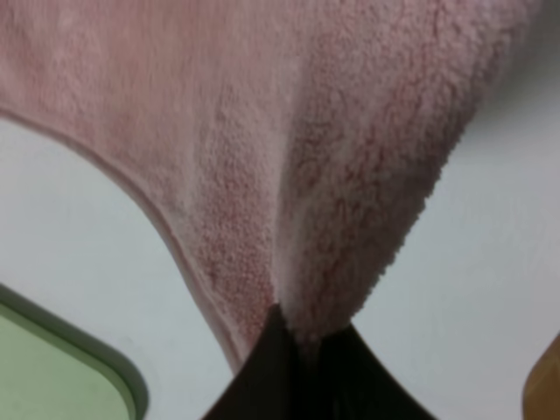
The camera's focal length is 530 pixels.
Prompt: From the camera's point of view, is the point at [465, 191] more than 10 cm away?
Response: Yes.

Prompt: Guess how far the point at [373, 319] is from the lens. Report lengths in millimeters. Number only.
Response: 267

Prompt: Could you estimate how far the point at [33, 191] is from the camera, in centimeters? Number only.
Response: 31

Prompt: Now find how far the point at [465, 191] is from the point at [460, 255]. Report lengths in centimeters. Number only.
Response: 3

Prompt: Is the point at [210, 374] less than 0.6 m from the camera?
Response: Yes.

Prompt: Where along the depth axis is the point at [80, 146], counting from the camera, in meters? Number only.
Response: 0.28

